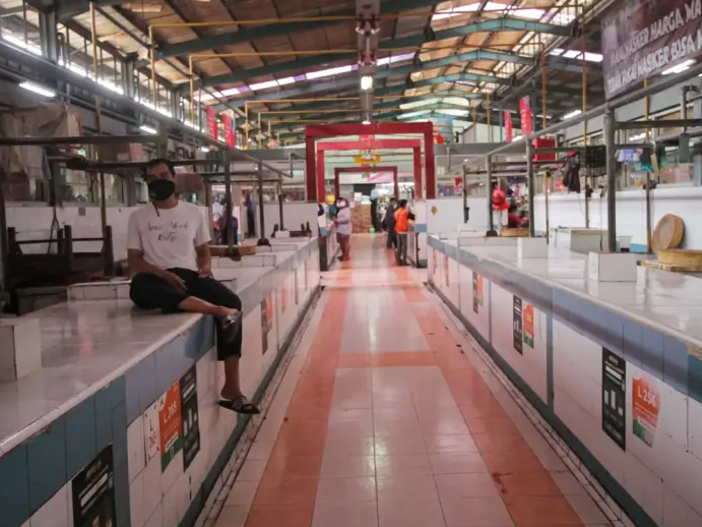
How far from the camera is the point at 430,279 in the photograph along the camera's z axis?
11140 millimetres

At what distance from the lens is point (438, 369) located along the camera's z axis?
5.77m

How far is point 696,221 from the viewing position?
810 cm

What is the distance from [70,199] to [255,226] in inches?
206

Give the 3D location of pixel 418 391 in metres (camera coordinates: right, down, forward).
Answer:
(0.53, 1.00, 5.13)

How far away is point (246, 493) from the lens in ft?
11.2

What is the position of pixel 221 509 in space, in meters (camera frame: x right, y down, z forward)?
(-0.64, 1.22, 3.24)

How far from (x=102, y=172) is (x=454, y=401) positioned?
3652 mm

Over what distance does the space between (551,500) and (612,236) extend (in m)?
1.70

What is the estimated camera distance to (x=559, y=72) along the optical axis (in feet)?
48.0

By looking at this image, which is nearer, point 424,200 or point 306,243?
point 306,243

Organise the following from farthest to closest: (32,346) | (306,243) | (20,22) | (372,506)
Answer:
(306,243)
(20,22)
(372,506)
(32,346)

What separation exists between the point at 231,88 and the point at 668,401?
44.2 feet

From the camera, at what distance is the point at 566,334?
366cm

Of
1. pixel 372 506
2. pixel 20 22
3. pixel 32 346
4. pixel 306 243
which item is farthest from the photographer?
pixel 306 243

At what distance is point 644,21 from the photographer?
15.2 feet

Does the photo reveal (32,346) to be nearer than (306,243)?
Yes

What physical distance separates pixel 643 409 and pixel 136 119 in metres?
10.4

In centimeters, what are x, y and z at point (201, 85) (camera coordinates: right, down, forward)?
(-303, -360, 1328)

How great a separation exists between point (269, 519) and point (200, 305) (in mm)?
1109

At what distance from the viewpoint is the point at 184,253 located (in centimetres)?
372

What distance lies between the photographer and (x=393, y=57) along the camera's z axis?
1493 centimetres

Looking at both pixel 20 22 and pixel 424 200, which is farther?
pixel 424 200
